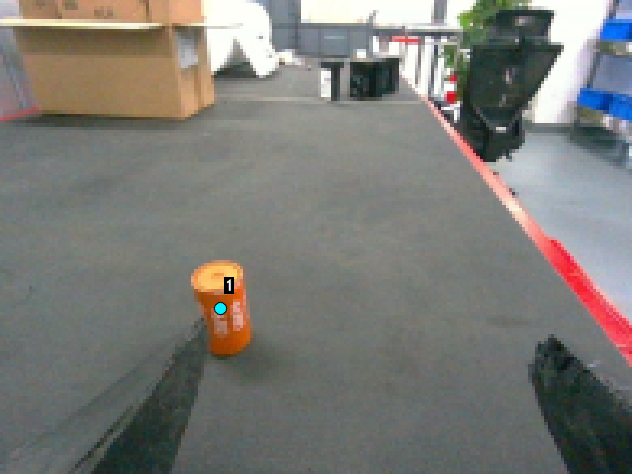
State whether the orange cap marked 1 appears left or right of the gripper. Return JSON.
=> {"result": "left"}
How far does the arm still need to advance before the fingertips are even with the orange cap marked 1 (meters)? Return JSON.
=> {"result_m": 0.197}
